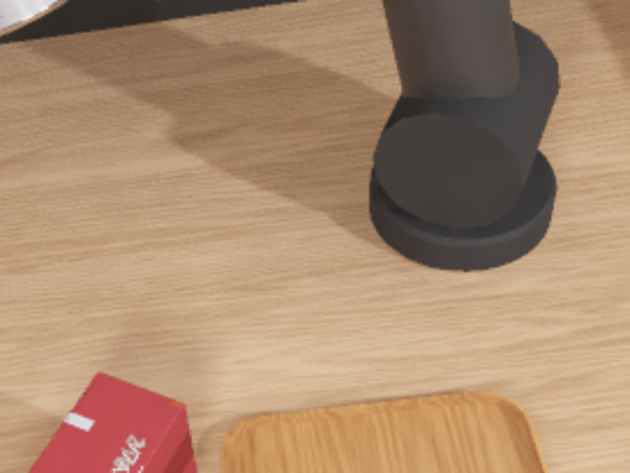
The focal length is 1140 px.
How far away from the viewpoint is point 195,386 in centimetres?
81.0

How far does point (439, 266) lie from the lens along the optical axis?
0.876 meters

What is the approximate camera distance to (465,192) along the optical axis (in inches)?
32.76

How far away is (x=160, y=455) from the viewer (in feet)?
2.223

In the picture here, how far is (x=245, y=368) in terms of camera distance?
0.821 m

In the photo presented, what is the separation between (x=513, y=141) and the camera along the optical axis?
79.8 centimetres

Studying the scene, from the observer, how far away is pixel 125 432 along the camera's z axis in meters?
0.677
